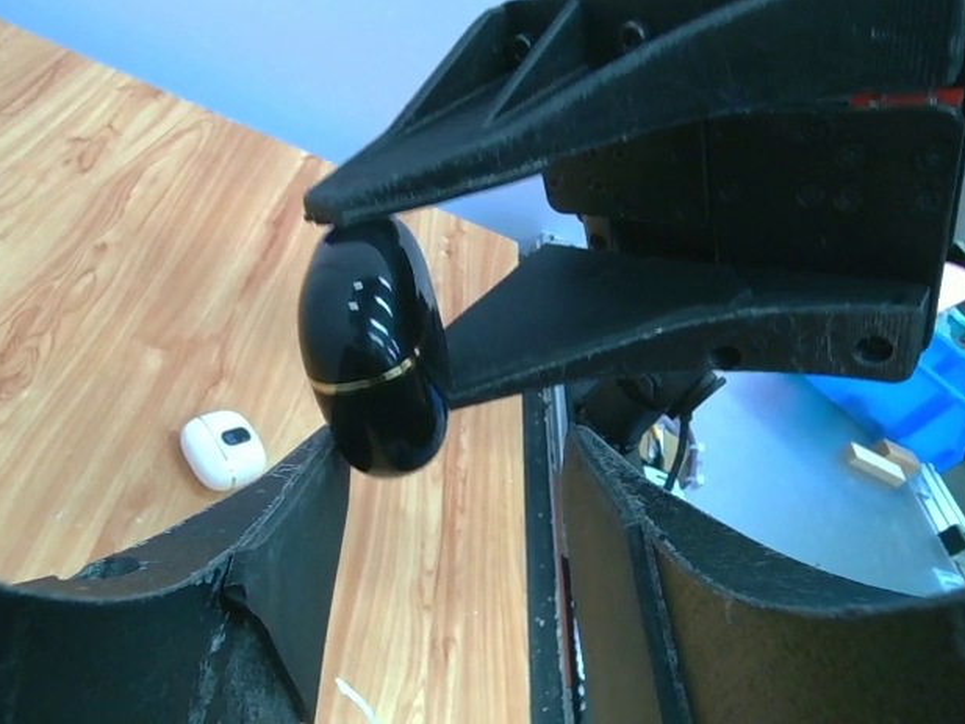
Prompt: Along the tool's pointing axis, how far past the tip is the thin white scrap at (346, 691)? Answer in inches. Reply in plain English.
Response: The thin white scrap at (346, 691) lies ahead of the gripper tips, along the gripper axis, by 0.4 inches.

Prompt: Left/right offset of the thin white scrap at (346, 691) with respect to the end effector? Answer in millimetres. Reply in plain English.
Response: I need to move sideways to line up with the thin white scrap at (346, 691), and the move is 64 millimetres to the left.

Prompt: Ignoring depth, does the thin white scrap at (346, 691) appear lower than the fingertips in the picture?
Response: Yes.

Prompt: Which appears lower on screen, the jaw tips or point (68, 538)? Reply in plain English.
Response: Point (68, 538) is lower in the image.

